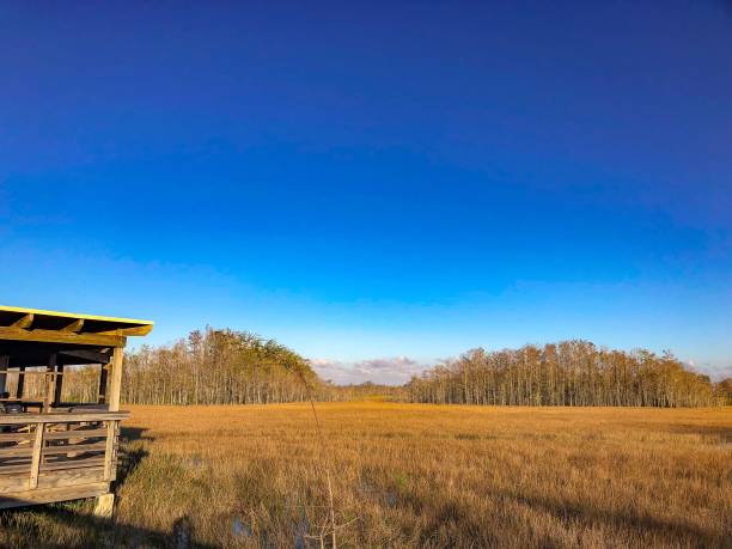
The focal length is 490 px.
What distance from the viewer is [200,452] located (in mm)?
17891

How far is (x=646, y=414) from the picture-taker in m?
58.7

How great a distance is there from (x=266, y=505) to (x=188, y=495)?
202 centimetres

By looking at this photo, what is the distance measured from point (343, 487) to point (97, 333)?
21.2 ft

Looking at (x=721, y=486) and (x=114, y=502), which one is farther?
(x=721, y=486)

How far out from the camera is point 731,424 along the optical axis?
1654 inches

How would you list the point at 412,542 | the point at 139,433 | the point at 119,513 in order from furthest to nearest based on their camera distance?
the point at 139,433
the point at 119,513
the point at 412,542

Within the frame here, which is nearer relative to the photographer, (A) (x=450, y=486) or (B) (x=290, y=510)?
(B) (x=290, y=510)

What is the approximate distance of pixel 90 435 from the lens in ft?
31.8

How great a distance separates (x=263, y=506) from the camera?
9.68 meters

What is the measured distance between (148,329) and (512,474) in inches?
399

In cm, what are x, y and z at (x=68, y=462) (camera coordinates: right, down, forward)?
(-564, 356, 924)

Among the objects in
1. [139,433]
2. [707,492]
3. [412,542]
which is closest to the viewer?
[412,542]

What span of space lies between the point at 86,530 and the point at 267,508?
3236mm

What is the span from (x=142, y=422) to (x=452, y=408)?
152 feet

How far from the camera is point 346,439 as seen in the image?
23.4 meters

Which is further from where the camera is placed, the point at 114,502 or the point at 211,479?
the point at 211,479

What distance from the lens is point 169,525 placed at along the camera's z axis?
28.2ft

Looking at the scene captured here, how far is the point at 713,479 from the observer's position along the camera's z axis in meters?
13.0

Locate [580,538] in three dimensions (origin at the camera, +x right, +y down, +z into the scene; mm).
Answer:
(3316, 4082, 7523)

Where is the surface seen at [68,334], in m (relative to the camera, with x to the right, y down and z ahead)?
(-5.78, 1.16, 9.48)

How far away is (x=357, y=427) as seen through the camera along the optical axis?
31.6 m

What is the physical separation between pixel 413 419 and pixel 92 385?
5714 centimetres
